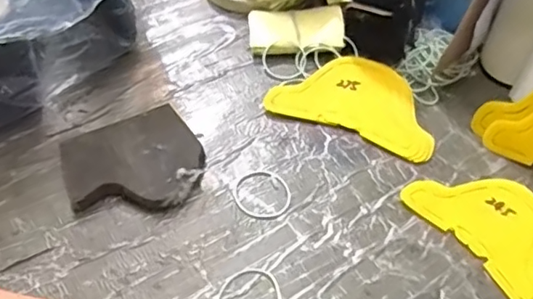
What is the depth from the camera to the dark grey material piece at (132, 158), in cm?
46.4
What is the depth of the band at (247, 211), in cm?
46.5
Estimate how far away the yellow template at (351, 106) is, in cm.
52.5
